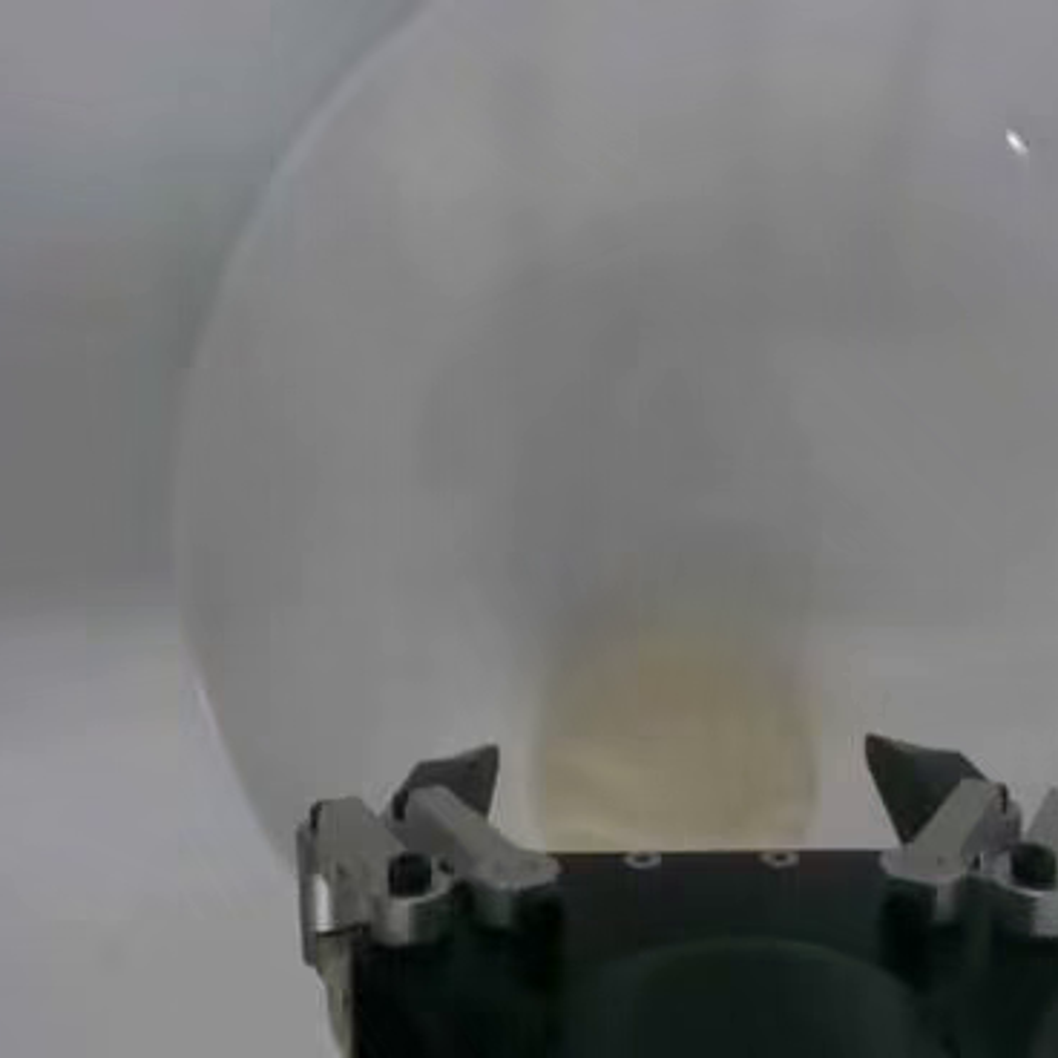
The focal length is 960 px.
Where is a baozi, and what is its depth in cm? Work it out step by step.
Position in the image: (677, 734)
Edge pixels: (540, 738), (816, 731)
Size in the image = sqrt((816 - 540)^2 + (738 - 731)^2) = 276 px
Physical size ≈ 8.2 cm
Depth = focal length * physical size / size in the image = 960 * 8.2 / 276 = 28.5 cm
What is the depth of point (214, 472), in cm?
22.9
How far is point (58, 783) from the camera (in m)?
0.246
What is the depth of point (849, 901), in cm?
15.4
